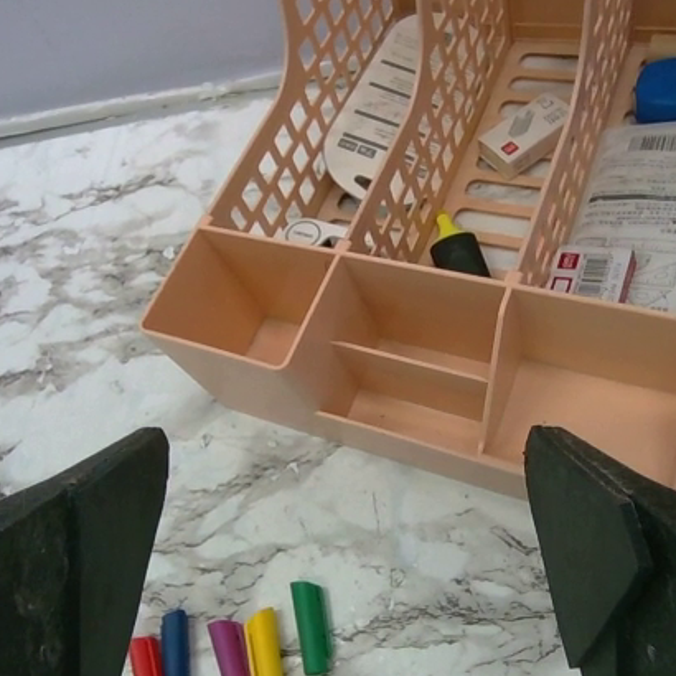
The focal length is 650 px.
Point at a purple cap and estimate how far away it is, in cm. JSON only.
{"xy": [228, 635], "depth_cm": 30.6}
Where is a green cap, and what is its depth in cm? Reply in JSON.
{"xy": [309, 599], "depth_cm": 30.4}
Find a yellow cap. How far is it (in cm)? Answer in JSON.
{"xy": [444, 220], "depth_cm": 38.0}
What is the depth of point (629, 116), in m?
0.402
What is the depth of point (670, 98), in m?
0.374
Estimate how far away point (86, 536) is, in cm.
10.5
